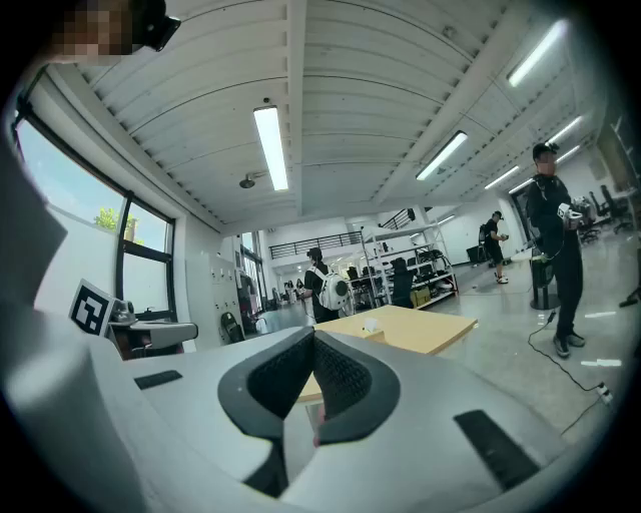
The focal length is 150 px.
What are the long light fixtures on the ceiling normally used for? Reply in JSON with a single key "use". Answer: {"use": "lighting the room"}
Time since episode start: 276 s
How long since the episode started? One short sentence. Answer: It has been 276 s since the episode started.
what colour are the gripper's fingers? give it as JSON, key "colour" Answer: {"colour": "black"}
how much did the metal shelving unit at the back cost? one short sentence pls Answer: I can't tell the shelving unit's price from a photo.
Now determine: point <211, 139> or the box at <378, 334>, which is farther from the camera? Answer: Point <211, 139> sits farther back.
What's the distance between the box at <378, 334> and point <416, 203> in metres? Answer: Roughly 4.22 metres.
